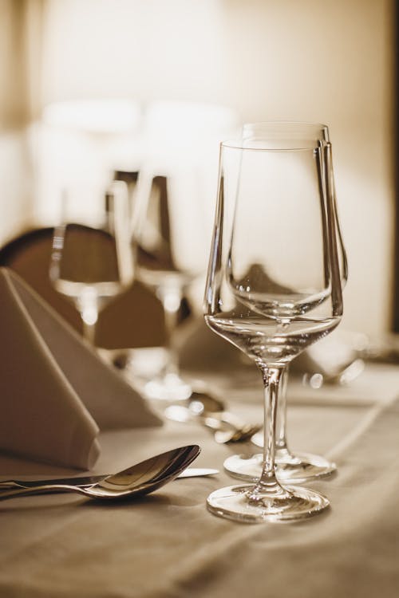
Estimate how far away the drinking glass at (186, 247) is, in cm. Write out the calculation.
Opposite edges: (195, 102), (146, 395)
True size ≈ 24.6 cm
Size in the image = √((195 - 146)² + (395 - 102)²) = 297 px
Focal length ≈ 1840 px
Distance = focal length · true size / size in the image = 1840 · 24.6 / 297 = 152.4 cm
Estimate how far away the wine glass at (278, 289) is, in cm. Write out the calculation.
Opposite edges: (288, 123), (283, 481)
True size ≈ 21.3 cm
Size in the image = √((288 - 283)² + (481 - 123)²) = 358 px
Distance = focal length · true size / size in the image = 1840 · 21.3 / 358 = 109.5 cm
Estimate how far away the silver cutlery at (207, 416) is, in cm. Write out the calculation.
Opposite edges: (175, 403), (251, 439)
True size ≈ 5.7 cm
Size in the image = √((251 - 175)² + (439 - 403)²) = 84 px
Distance = focal length · true size / size in the image = 1840 · 5.7 / 84 = 124.9 cm
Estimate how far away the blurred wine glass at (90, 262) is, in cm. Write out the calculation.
Opposite edges: (123, 182), (90, 343)
True size ≈ 12.8 cm
Size in the image = √((123 - 90)² + (343 - 182)²) = 164 px
Distance = focal length · true size / size in the image = 1840 · 12.8 / 164 = 143.6 cm
